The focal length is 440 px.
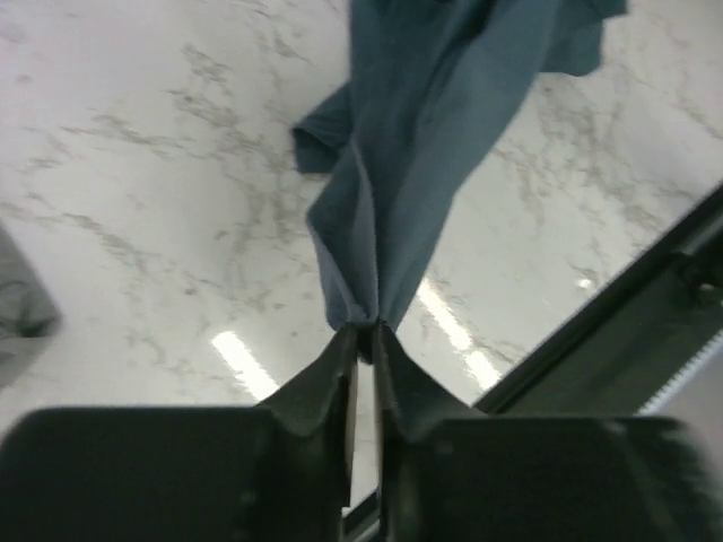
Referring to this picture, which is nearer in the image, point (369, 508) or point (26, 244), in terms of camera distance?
point (26, 244)

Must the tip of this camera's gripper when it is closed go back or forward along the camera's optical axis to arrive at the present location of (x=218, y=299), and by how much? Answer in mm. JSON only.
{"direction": "forward", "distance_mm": 292}

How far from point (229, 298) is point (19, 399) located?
207 millimetres

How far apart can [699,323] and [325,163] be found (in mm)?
503

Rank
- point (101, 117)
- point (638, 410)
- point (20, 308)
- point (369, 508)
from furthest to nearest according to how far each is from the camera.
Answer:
point (638, 410)
point (369, 508)
point (101, 117)
point (20, 308)

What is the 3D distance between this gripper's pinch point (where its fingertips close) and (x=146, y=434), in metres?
0.118

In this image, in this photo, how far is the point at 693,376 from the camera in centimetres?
54.9

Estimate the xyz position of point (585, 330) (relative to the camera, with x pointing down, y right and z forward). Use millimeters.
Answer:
(68, 258, 522)

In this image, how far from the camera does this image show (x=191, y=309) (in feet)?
1.430

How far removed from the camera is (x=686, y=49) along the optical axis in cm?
56.4

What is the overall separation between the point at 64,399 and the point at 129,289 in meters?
0.116

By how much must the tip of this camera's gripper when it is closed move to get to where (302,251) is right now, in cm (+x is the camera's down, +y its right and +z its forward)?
(-4.1, -6.6, 31.0)

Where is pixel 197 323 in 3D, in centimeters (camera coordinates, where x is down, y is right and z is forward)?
(5.0, -16.9, 43.6)

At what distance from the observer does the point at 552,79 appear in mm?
523

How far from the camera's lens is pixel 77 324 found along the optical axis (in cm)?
41.5

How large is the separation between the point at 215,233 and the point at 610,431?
1.464 feet

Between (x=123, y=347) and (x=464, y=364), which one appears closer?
(x=123, y=347)

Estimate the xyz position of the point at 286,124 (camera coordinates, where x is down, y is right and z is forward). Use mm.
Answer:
(-154, -85, 459)

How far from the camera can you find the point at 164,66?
17.20 inches

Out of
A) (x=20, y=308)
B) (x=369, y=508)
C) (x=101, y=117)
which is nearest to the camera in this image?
(x=20, y=308)

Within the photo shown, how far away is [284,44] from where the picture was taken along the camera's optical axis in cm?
46.1

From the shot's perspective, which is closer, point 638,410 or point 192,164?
point 192,164

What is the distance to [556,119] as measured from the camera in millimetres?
523

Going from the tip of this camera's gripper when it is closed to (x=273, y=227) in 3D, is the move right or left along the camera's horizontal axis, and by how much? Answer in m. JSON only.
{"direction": "left", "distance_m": 0.095}

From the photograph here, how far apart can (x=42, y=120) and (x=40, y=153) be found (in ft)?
0.103

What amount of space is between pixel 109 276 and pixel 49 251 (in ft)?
0.188

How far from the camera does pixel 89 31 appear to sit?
424mm
